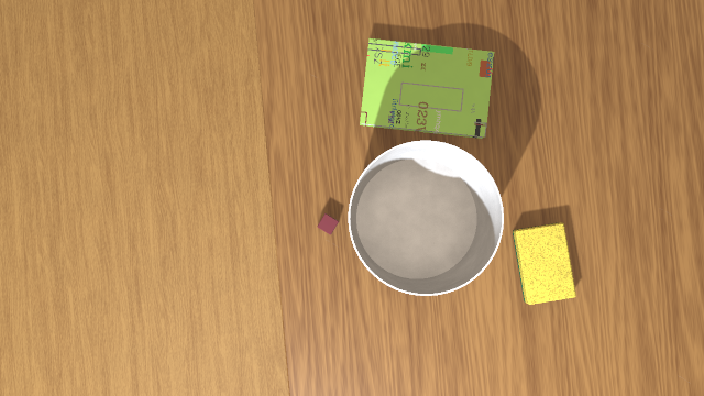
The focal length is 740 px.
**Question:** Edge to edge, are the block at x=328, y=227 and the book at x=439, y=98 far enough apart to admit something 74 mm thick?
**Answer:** yes

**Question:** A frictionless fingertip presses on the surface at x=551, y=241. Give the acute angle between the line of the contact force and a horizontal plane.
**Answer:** ~90°

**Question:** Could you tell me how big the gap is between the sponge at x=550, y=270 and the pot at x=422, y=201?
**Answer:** ~46 mm

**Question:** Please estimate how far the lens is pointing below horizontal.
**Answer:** ~88°

